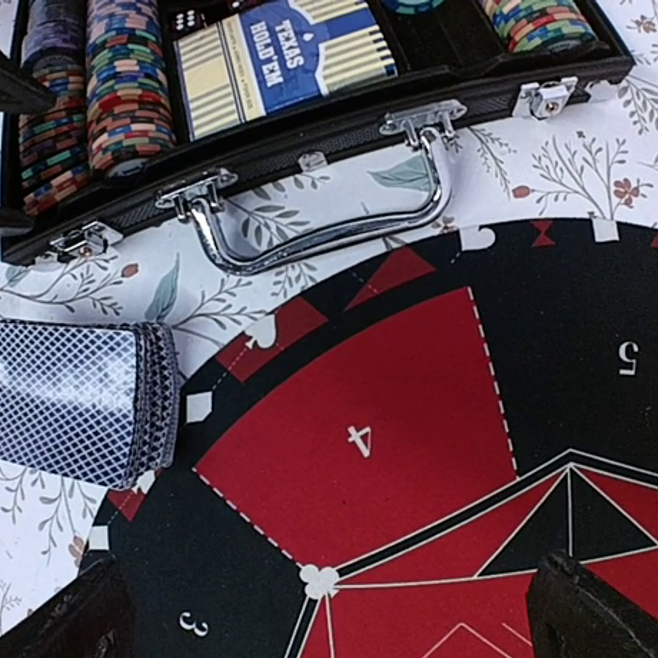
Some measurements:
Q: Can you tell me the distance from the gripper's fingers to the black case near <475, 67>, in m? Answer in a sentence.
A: From the fingertips, the distance to the black case near <475, 67> comes to 0.182 metres.
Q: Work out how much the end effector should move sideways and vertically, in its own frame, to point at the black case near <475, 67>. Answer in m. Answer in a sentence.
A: The gripper should go 0.058 metres to the right and 0.113 metres up.
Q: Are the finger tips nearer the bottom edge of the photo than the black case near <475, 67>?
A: Yes.
